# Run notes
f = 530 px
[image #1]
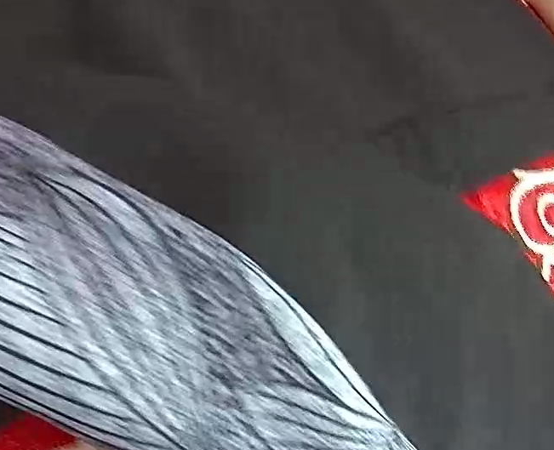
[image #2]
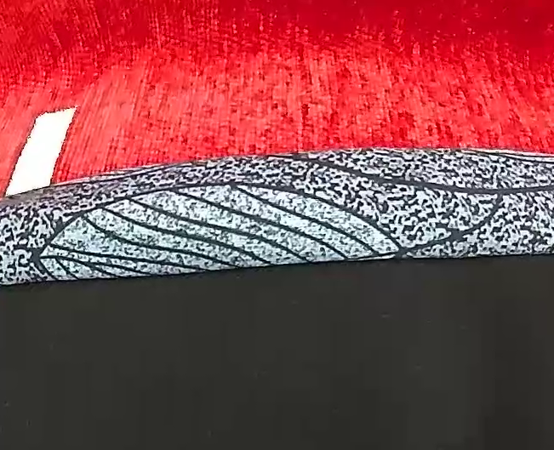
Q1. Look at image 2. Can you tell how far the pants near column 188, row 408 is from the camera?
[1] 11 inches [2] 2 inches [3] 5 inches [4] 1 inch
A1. 3

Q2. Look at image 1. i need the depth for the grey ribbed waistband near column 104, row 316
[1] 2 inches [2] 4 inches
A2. 2

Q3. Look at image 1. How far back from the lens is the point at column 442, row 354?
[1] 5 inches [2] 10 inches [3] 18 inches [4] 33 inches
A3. 1

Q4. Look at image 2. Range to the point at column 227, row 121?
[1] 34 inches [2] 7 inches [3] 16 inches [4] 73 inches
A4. 2

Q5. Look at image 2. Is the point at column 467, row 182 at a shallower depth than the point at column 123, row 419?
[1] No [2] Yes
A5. 1

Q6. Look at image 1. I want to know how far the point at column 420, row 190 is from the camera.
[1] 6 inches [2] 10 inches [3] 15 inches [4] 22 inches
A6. 1

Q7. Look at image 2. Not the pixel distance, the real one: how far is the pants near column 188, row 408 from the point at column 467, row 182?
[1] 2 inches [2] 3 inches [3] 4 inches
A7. 3

